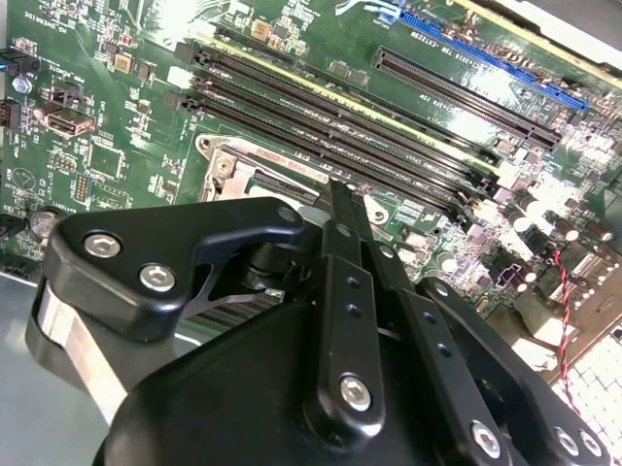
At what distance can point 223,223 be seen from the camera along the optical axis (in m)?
0.095

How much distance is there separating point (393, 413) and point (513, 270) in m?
0.155

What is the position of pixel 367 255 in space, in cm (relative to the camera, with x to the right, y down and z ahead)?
(1.8, 0.8, 12.0)

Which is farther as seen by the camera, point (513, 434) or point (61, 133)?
point (61, 133)

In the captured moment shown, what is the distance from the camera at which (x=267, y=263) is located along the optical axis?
108 mm

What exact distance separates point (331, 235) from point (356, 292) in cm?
2.8

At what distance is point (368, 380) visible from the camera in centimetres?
6.7

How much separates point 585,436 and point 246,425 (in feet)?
0.252

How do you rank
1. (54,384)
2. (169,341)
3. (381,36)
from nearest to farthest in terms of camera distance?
(169,341) < (381,36) < (54,384)

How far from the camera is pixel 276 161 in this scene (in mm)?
186

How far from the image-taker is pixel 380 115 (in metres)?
0.175

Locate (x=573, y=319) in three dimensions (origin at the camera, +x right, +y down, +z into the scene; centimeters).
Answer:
(13.7, 4.6, 19.7)

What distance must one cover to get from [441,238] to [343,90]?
92mm

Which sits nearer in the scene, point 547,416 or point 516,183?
point 547,416

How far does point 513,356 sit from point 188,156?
16.1cm

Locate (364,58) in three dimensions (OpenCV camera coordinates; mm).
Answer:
(24, -74, 165)

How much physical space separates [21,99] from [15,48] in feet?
0.074

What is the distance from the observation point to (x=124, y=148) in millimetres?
190

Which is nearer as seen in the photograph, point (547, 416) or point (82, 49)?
point (547, 416)

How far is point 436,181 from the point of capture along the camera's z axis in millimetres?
187

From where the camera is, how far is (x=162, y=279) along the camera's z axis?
0.072 meters

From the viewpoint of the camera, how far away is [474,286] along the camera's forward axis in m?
0.218

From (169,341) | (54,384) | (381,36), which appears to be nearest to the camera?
(169,341)
